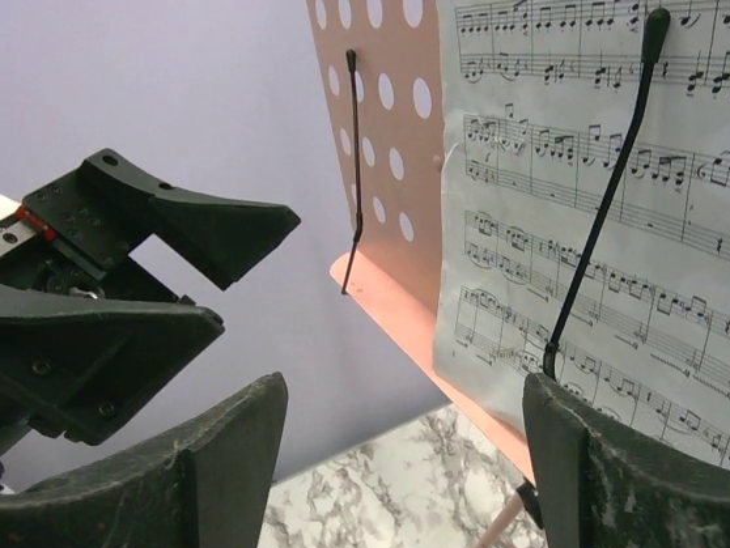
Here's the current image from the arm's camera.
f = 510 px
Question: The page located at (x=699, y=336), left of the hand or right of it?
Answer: Going by the photo, right.

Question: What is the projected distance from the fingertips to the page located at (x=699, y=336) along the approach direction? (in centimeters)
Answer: 1.9 centimeters more.

